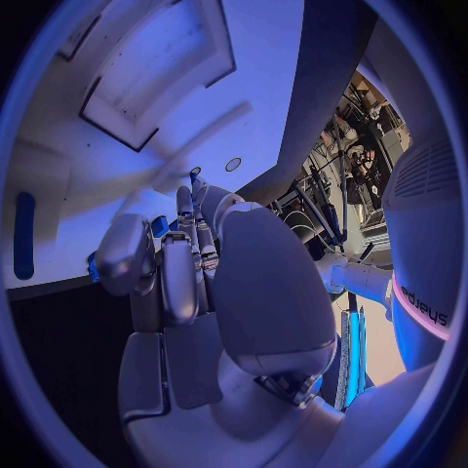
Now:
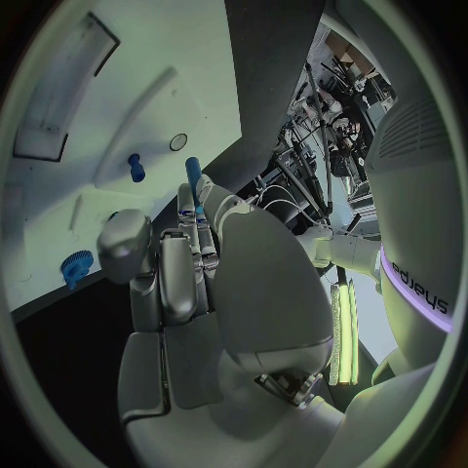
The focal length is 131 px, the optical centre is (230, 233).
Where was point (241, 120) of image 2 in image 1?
[280, 151]
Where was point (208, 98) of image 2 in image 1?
[263, 131]
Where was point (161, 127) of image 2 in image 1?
[225, 148]
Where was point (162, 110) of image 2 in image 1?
[231, 135]
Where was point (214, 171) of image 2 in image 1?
[246, 192]
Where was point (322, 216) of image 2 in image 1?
[336, 243]
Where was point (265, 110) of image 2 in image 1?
[299, 143]
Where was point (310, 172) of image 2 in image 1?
[326, 198]
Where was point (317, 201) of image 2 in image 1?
[332, 228]
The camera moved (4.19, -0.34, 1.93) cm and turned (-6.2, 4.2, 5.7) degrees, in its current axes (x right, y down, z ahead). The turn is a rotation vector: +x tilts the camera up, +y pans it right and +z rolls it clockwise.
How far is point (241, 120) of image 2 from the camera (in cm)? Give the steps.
Match in image 1: (280, 151)
Lens distortion: too large to triangulate
Estimated depth ≈ 17.7 cm
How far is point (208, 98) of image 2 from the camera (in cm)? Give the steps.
Match in image 1: (263, 131)
Lens distortion: too large to triangulate
Estimated depth ≈ 10.8 cm
